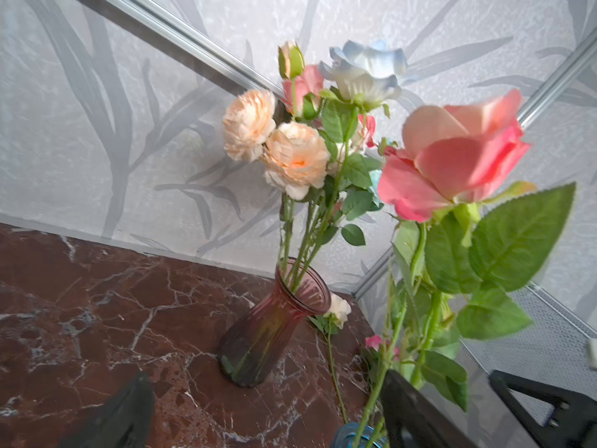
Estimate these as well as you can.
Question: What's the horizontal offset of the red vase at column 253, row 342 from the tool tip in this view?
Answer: Left by 2.1 centimeters.

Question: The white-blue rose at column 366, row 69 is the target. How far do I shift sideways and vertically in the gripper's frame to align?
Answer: Right by 9.5 centimeters / up by 10.6 centimeters.

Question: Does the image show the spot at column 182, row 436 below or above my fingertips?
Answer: Below.

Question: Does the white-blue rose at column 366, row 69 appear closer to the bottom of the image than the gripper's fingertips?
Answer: No.

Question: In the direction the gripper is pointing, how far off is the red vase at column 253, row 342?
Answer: 24.7 centimeters.

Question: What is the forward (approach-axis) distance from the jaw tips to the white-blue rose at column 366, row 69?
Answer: 22.6 centimeters.

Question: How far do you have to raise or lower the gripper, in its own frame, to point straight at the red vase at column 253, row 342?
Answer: Down by 25.3 centimeters.

